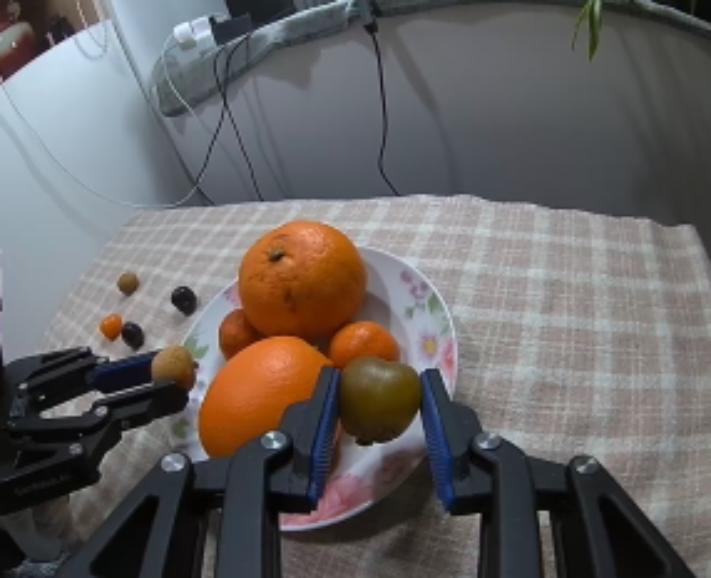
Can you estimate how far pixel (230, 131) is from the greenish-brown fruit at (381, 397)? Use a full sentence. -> The vector from the greenish-brown fruit at (381, 397) to pixel (230, 131) has a length of 551 millimeters.
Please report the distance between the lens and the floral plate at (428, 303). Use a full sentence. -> Relative to the camera, the floral plate at (428, 303) sits at a depth of 178 millimeters.
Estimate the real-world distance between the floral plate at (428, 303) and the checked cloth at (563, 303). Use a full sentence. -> The real-world distance between the floral plate at (428, 303) and the checked cloth at (563, 303) is approximately 93 millimeters.
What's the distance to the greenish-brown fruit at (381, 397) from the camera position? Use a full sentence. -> The camera depth at the greenish-brown fruit at (381, 397) is 105 millimeters.
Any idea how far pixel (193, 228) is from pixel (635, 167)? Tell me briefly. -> The estimated distance from pixel (635, 167) to pixel (193, 228) is 557 millimeters.
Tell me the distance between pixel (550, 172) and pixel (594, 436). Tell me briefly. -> Straight-line distance, pixel (550, 172) to pixel (594, 436): 337 millimeters.
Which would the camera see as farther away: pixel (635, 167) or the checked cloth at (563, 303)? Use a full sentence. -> Between the checked cloth at (563, 303) and pixel (635, 167), the one that lies farther from the camera is pixel (635, 167).
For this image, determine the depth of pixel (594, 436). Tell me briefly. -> The range from the camera to pixel (594, 436) is 126 millimeters.
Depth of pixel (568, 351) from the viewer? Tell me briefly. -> Pixel (568, 351) has a depth from the camera of 163 millimeters.
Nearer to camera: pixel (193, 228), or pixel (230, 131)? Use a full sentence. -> Between pixel (193, 228) and pixel (230, 131), the one more in the foreground is pixel (193, 228).
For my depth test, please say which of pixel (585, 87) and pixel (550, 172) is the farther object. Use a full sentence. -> Ranking pixel (585, 87) and pixel (550, 172) by depth, the farther comes out as pixel (550, 172).
